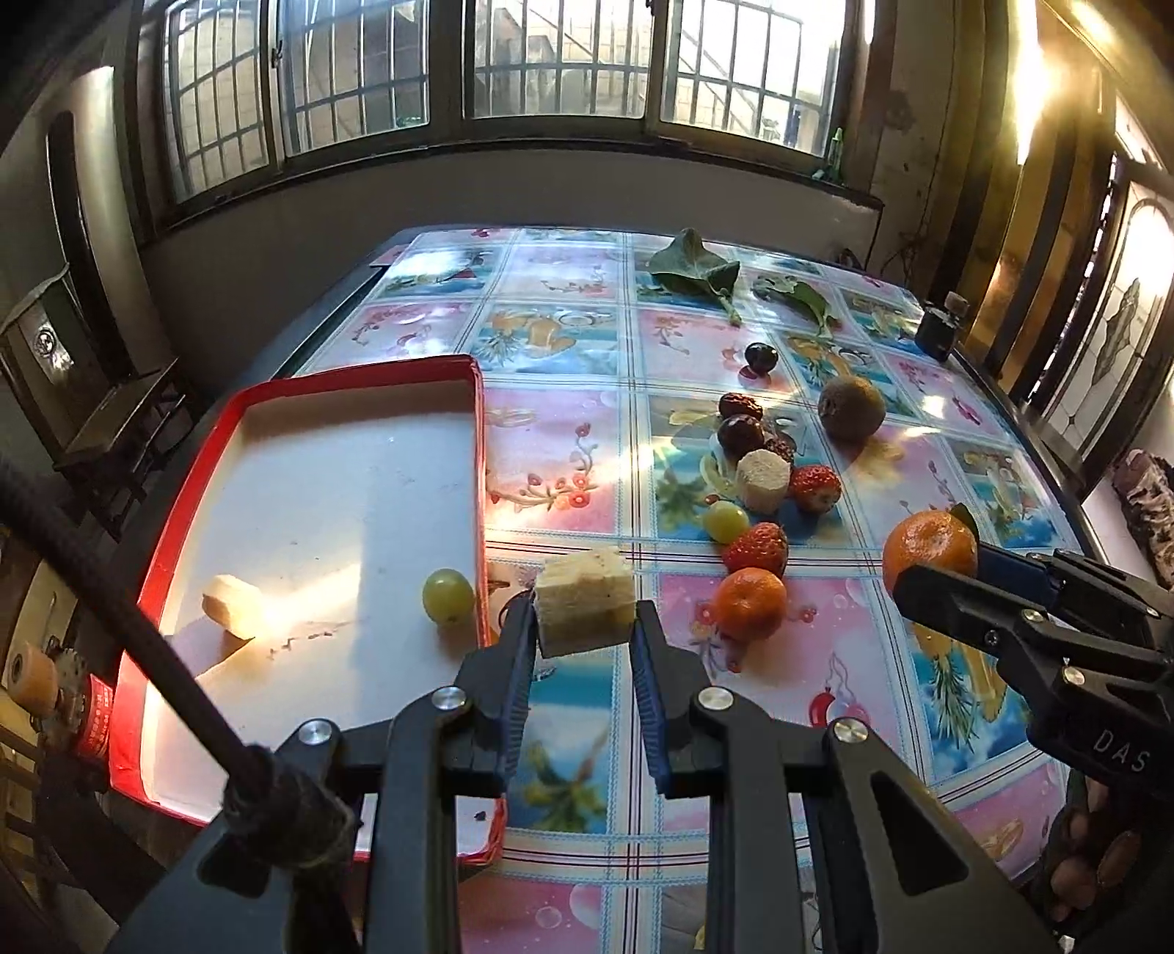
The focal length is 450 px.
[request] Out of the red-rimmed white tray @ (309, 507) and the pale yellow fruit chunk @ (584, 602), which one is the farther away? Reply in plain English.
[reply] Between the red-rimmed white tray @ (309, 507) and the pale yellow fruit chunk @ (584, 602), the greater distance from the camera belongs to the red-rimmed white tray.
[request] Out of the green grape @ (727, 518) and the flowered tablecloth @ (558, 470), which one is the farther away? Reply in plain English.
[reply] Between the green grape @ (727, 518) and the flowered tablecloth @ (558, 470), the greater distance from the camera belongs to the flowered tablecloth.
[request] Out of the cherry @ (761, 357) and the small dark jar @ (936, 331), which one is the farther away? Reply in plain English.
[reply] Between the cherry @ (761, 357) and the small dark jar @ (936, 331), the greater distance from the camera belongs to the small dark jar.
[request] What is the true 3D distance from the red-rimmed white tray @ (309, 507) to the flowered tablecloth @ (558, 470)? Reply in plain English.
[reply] The direct distance between the red-rimmed white tray @ (309, 507) and the flowered tablecloth @ (558, 470) works out to 0.151 m.
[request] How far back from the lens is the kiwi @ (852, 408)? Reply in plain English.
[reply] The kiwi @ (852, 408) sits 0.273 m from the camera.
